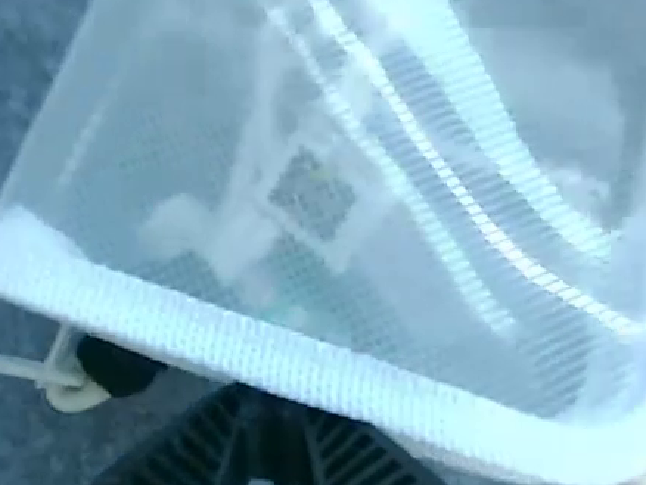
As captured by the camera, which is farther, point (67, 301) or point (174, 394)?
point (174, 394)

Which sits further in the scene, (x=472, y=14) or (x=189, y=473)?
(x=472, y=14)

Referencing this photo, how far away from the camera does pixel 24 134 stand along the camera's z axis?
16.7 centimetres

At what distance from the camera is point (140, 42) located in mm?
167

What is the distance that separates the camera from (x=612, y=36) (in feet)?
0.564

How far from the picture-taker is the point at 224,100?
161 millimetres

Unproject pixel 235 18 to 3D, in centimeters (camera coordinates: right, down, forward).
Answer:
(-2.2, -5.5, 16.6)

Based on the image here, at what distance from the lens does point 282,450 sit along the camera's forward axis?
11.5 cm

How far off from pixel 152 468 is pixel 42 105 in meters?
0.109

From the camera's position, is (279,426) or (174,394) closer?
(279,426)

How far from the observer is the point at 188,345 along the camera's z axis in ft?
0.364

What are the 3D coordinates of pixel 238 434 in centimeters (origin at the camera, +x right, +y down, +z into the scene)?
(-1.4, 3.1, 10.7)

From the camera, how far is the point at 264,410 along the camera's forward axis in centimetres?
11.3

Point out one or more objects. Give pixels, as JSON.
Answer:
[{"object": "pouch", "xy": [422, 131]}]

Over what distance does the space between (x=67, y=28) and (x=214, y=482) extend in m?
0.127

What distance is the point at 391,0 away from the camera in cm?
17.3

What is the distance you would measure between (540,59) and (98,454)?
14.6 centimetres
